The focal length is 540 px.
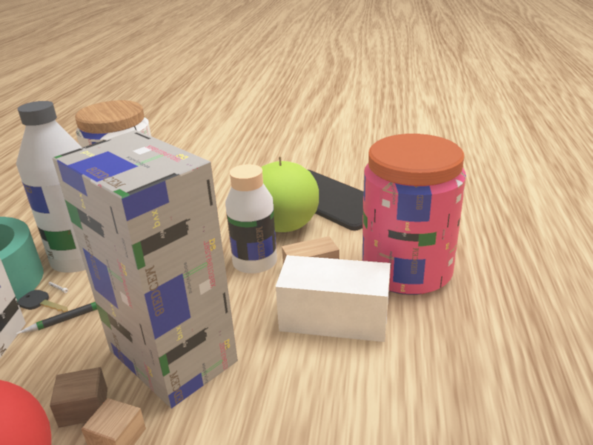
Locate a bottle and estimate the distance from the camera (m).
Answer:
(250, 220), 0.495 m

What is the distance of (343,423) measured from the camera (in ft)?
1.22

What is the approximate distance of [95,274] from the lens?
38.7 cm

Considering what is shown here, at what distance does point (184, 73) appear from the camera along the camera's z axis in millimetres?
1163

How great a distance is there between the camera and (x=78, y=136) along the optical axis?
2.047ft

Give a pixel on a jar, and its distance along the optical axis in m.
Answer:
(413, 210), 0.435 m

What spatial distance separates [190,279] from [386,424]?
6.53 inches

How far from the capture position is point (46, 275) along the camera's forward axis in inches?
21.17

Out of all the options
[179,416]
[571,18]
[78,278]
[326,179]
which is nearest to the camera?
[179,416]

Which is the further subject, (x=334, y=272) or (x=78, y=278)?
(x=78, y=278)

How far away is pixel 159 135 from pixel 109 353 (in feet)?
1.60

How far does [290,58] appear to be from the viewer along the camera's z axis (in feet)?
4.04

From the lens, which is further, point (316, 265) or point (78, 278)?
point (78, 278)

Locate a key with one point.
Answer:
(38,300)

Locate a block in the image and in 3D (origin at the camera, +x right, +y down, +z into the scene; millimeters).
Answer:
(333, 297), at (29, 59, 424)

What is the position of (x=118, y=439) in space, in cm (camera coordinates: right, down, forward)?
(-11.4, 13.9, 34.4)

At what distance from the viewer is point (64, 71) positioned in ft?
4.01

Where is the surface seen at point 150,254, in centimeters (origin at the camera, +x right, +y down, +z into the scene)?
(-8.9, 1.9, 32.6)

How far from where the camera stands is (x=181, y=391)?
389mm

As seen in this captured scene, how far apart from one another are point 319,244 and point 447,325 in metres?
0.14

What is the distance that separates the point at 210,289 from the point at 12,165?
550mm
